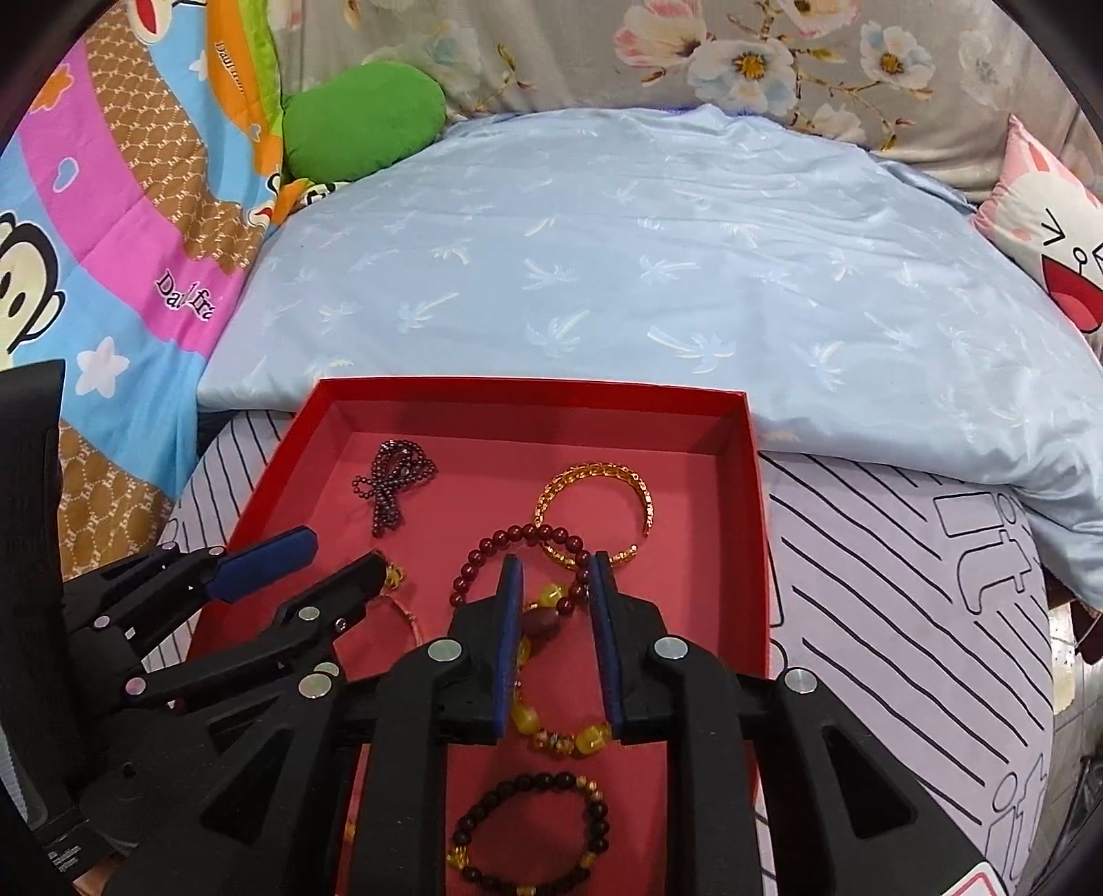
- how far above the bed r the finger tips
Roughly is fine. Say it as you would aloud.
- six centimetres
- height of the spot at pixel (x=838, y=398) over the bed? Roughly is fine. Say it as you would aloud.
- three centimetres
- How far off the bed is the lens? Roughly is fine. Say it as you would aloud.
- eighteen centimetres
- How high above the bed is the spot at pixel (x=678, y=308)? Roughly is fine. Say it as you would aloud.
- three centimetres
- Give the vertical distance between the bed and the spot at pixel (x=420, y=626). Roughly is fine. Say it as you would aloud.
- zero centimetres
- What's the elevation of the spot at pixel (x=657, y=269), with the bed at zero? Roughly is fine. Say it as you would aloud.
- three centimetres
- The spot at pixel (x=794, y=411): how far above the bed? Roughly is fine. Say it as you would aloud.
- three centimetres
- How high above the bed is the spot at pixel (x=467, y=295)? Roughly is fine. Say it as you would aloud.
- three centimetres
